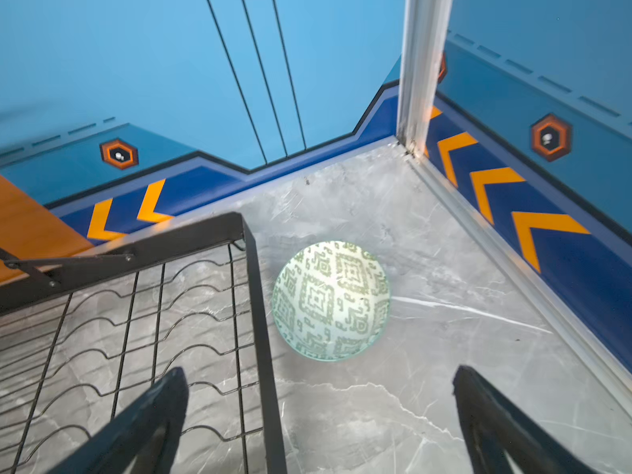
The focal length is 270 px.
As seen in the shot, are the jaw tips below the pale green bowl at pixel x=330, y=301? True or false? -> True.
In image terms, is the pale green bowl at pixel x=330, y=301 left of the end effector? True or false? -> False
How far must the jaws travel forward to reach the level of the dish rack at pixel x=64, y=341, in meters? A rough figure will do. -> Close to 0.18 m.
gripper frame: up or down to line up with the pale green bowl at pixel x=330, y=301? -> You'd move down.
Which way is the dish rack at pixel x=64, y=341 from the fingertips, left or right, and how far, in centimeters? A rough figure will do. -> 31 cm left or so.
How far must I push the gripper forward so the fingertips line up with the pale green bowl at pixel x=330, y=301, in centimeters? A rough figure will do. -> It's 18 cm.
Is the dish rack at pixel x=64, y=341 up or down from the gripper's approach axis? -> Move the gripper down.
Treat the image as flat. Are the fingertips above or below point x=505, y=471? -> The fingertips appear above point x=505, y=471 in the image.
